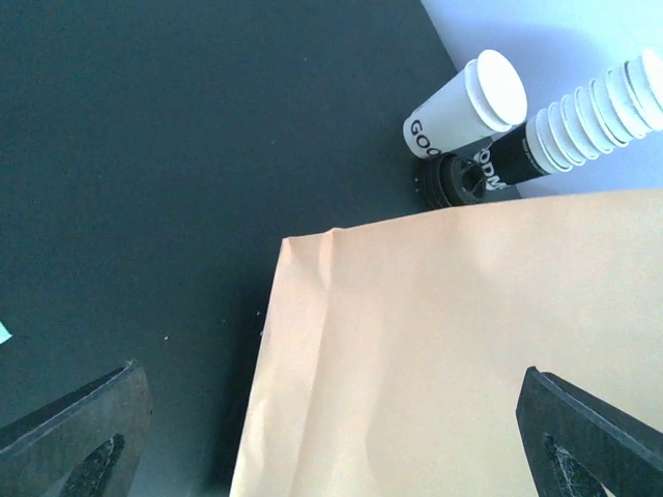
The point at (x=198, y=339) has a depth from the camera of 321 mm.
Between the point at (x=596, y=68) and the point at (x=356, y=96), the nearer to the camera turns out to be the point at (x=356, y=96).
In camera coordinates, the point at (x=84, y=36) has a depth of 323 mm.
In camera coordinates, the point at (x=297, y=141) has a depth of 423 mm.
The photo places the point at (x=240, y=271) at a depth of 355 mm.
Measured in 3D, the distance from the point at (x=356, y=96) to the point at (x=198, y=339) is 337 mm.
